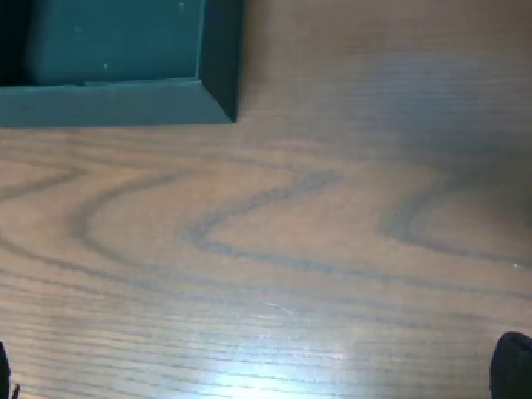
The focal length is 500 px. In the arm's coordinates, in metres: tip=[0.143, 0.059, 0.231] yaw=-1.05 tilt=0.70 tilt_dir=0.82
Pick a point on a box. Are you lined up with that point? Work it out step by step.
Box: pixel (95, 36)
Going straight down, the gripper lands at: (333, 331)
Error right in the picture ≈ -0.189 m
Error up in the picture ≈ 0.236 m
Picture right, in the arm's axes = (cos(yaw), sin(yaw)) = (cos(-1.05), sin(-1.05)) = (0.498, -0.867)
Picture up, in the arm's axes = (-sin(yaw), cos(yaw)) = (0.867, 0.498)
Move = error right × picture right + error up × picture up = -0.189 × (0.498, -0.867) + 0.236 × (0.867, 0.498) = (0.110, 0.281) m
New position = tip + move = (0.143, 0.059) + (0.110, 0.281) = (0.253, 0.340) m
Length of the move = √(0.110² + 0.281²) = 0.302 m
Lined up (within 0.02 m)? 0.302 ≥ 0.02, so no
